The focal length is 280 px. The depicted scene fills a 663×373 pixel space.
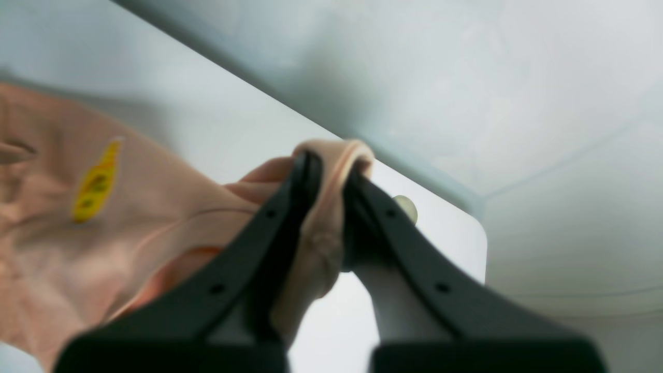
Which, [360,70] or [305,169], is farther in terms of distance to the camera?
[360,70]

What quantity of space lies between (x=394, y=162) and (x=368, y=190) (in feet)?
1.96

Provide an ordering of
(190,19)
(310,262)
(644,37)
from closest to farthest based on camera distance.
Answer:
(310,262) → (644,37) → (190,19)

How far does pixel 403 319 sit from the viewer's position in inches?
2.69

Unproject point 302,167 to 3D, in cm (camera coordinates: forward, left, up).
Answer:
(10.6, 1.1, 0.7)

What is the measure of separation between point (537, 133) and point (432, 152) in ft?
0.63

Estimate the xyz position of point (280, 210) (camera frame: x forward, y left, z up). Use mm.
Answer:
(86, 16, -7)

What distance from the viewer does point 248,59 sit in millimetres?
563

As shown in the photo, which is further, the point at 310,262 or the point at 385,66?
the point at 385,66

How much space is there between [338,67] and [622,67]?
419 mm

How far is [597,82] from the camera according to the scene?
16.24 inches

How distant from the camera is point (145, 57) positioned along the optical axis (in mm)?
435

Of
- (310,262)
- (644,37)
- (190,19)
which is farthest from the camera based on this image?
(190,19)

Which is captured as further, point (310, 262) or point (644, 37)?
point (644, 37)

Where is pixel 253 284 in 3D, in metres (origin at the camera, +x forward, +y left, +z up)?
(0.064, 0.018, -0.022)

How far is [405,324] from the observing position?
0.221 feet

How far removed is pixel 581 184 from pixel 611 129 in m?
0.15

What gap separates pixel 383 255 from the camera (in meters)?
0.08

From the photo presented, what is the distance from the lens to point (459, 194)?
27.99 inches

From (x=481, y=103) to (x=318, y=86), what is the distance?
0.31m

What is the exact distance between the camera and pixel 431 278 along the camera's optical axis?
0.202ft

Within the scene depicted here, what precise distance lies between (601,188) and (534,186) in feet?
0.37

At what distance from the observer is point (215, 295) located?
0.189 ft
